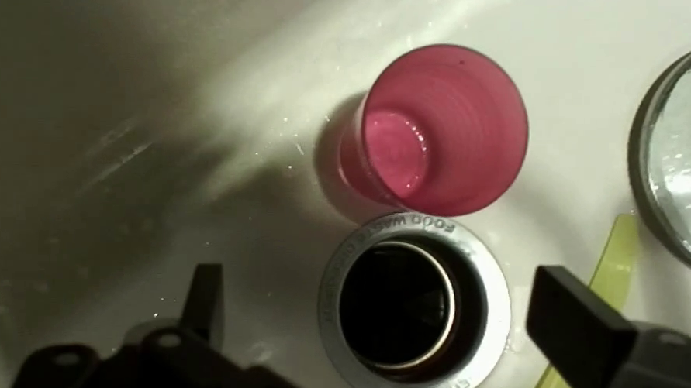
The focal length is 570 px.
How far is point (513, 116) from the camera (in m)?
0.26
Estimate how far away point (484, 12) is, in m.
0.34
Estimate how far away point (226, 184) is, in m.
0.32
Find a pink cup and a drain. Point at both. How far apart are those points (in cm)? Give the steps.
Pink cup: pixel (432, 152), depth ≈ 32.8 cm
Drain: pixel (414, 295), depth ≈ 32.7 cm
Offset across the image ≈ 8.3 cm
Depth offset = 32.8 − 32.7 = 0.1 cm
Distance = √(offset across the image² + depth offset²) = √(8.3² + 0.1²) = 8.3 cm
